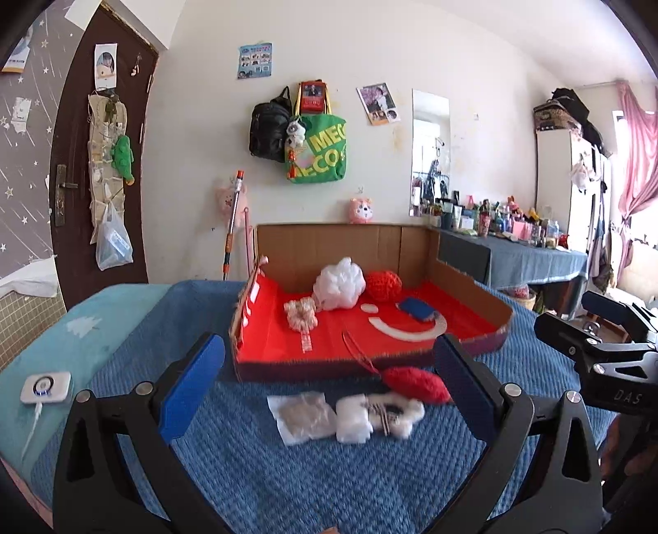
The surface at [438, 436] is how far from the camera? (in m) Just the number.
0.18
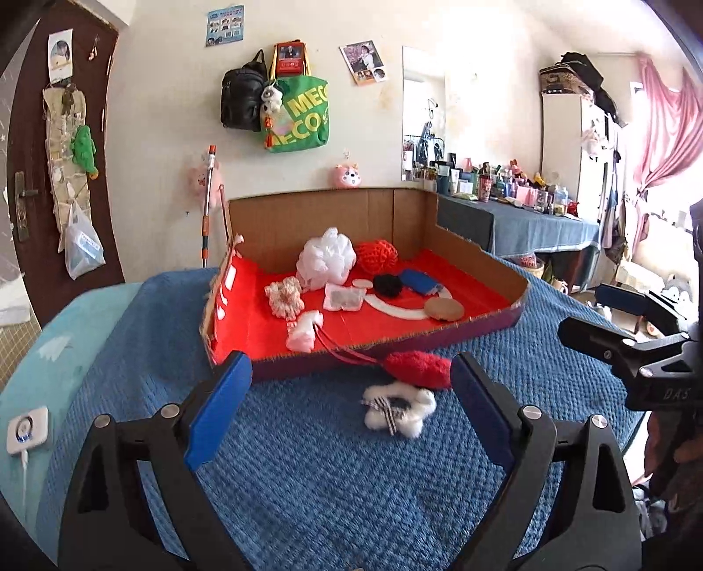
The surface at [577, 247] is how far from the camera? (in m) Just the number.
1.22
